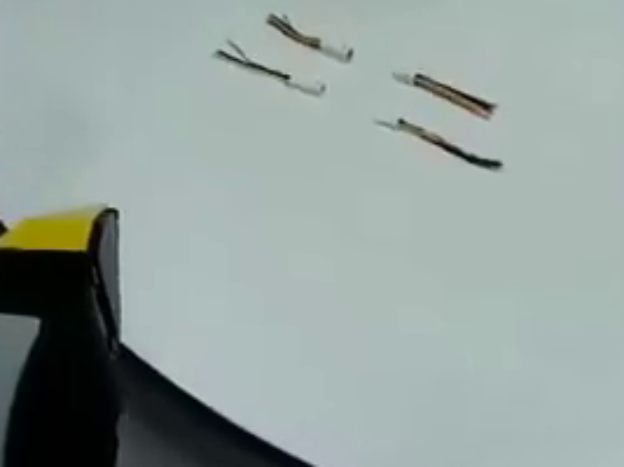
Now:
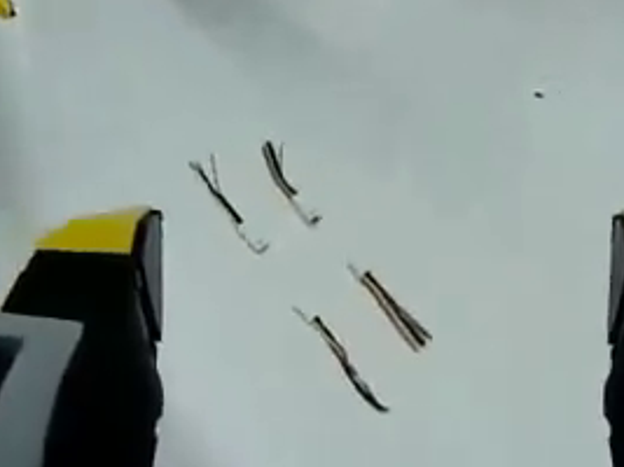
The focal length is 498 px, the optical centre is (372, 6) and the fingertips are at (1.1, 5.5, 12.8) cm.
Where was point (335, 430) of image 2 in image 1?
[455, 200]
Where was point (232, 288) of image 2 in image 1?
[306, 126]
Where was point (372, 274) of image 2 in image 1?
[422, 74]
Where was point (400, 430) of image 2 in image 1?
[519, 177]
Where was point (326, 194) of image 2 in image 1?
[343, 35]
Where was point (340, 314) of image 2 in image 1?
[412, 111]
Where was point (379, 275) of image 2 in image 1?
[426, 73]
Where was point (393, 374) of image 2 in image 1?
[484, 139]
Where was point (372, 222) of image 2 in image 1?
[393, 42]
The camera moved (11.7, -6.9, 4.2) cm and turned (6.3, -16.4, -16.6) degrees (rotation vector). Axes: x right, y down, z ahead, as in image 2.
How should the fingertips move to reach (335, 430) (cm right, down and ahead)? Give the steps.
Same point in image 1: (455, 200)
Lens distortion: too large to triangulate
Depth by eye ≈ 20.3 cm
Right of the camera ≈ -2.1 cm
Down from the camera ≈ 23.9 cm
From the fingertips = (right, down, depth) − fingertips = (-2.1, 23.9, 20.3) − (1.1, 5.5, 12.8) = (-3.2, 18.4, 7.5) cm
If I closed now, would that point be between the fingertips? no
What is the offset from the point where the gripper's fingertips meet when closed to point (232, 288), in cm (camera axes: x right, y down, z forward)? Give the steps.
Same point in image 1: (306, 126)
Lens distortion: too large to triangulate
Depth by eye ≈ 27.8 cm
Right of the camera ≈ -9.2 cm
Down from the camera ≈ 18.4 cm
From the fingertips = (right, down, depth) − fingertips = (-9.2, 18.4, 27.8) − (1.1, 5.5, 12.8) = (-10.3, 12.9, 15.0) cm
If I closed now, would that point be between the fingertips? no
